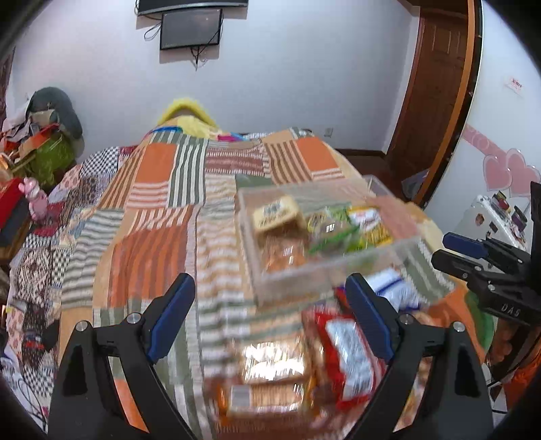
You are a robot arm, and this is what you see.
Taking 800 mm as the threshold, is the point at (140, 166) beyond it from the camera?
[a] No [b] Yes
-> a
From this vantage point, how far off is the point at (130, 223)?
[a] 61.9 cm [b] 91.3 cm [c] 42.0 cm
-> c
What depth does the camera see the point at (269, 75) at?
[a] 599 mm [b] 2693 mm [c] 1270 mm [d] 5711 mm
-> c
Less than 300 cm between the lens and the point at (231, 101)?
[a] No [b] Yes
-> b
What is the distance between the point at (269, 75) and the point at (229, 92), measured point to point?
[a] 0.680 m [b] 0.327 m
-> b
